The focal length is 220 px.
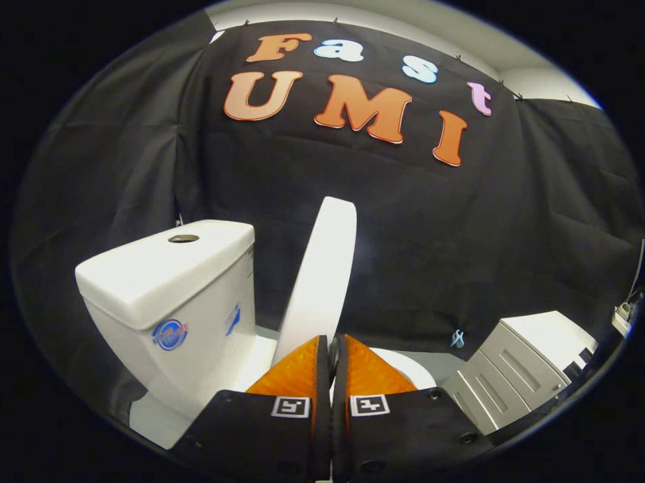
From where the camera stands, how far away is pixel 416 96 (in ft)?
2.582

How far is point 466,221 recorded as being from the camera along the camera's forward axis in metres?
1.000

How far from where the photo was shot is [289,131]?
2.917 ft

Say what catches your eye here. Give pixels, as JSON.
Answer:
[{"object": "tank", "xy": [164, 281]}]

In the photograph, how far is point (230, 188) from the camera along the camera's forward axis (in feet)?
3.314

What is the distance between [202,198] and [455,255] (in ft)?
4.772

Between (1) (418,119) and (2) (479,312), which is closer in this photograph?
(1) (418,119)

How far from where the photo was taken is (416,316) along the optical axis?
1228 millimetres

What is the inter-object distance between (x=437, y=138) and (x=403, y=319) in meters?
1.250

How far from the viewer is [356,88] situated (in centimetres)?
78.3

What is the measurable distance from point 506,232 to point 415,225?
0.661 metres

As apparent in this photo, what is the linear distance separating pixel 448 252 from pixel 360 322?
729 millimetres

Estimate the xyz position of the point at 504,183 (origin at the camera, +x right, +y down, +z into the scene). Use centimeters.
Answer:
(108.3, -41.1, 89.4)

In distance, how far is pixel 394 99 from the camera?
0.799m

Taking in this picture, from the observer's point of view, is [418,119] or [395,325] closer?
[418,119]

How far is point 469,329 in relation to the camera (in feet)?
3.871

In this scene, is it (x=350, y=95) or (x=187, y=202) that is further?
(x=187, y=202)

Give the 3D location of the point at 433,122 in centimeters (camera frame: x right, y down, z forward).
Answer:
(56.2, -71.2, 83.6)
